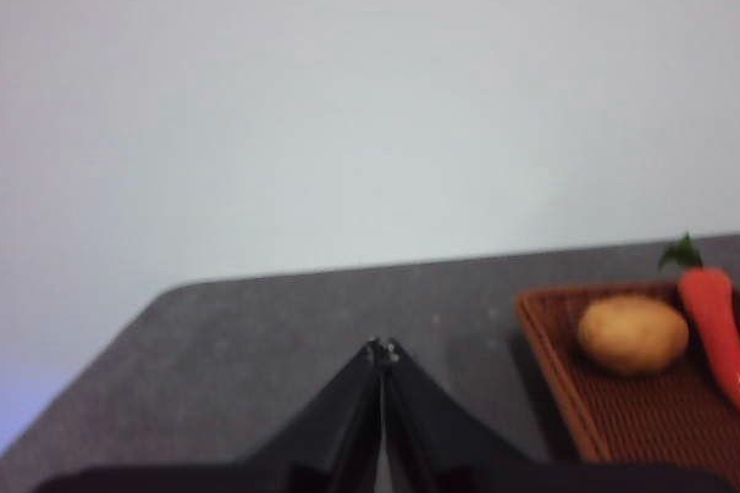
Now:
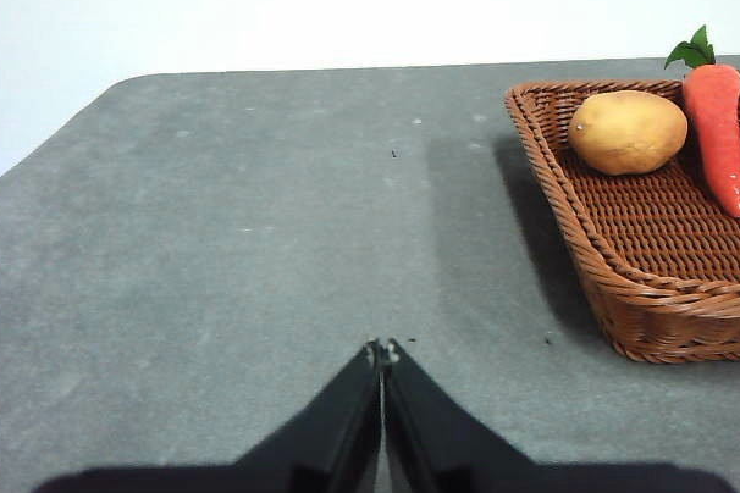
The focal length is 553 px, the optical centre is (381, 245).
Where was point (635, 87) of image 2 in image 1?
[634, 291]
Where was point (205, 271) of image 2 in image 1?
out of view
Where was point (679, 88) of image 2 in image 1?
[675, 291]
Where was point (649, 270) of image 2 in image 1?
hidden
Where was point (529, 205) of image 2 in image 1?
[548, 410]
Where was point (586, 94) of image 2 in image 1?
[589, 300]
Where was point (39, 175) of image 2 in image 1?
[88, 394]
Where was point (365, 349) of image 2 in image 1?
on the gripper
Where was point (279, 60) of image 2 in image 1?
[307, 264]
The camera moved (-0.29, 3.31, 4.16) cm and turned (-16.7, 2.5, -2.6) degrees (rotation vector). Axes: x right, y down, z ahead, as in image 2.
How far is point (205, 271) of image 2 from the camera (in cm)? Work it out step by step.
In image 1: out of view, so can't triangulate
Estimated depth ≈ 35.0 cm
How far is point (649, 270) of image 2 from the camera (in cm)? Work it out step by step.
In image 1: hidden, so can't triangulate
Estimated depth ≈ 32.8 cm
